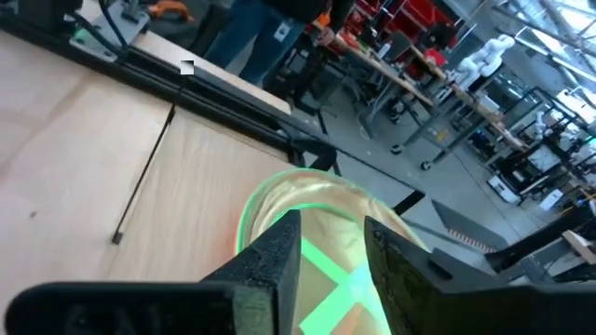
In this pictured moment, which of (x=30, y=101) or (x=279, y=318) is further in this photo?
(x=30, y=101)

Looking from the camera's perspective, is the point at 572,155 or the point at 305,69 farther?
the point at 572,155

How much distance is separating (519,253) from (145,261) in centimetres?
311.4

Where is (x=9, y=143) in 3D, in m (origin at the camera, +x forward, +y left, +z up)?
(0.258, 0.250, 0.022)

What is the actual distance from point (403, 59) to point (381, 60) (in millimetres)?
495

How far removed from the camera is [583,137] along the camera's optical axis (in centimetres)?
425.8

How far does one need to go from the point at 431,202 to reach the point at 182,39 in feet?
8.366

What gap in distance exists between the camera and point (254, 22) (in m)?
1.623

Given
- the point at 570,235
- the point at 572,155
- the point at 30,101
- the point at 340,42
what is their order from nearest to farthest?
the point at 30,101, the point at 570,235, the point at 340,42, the point at 572,155

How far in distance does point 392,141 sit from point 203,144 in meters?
3.276

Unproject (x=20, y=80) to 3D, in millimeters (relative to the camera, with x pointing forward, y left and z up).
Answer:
(307, 287, 91)

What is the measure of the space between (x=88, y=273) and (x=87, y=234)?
3.3 cm

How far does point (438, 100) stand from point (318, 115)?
1.361 meters

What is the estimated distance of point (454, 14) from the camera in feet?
12.486

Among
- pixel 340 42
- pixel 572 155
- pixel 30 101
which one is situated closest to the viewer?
pixel 30 101

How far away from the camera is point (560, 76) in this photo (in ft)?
14.086

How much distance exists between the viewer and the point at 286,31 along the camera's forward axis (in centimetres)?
165.8

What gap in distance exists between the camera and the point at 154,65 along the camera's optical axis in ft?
1.404

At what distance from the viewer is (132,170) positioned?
311 mm

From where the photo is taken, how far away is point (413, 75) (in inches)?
129.39

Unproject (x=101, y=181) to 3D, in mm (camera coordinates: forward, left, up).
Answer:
(283, 188, -12)

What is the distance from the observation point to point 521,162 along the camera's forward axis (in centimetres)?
461.6

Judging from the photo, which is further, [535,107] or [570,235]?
[535,107]
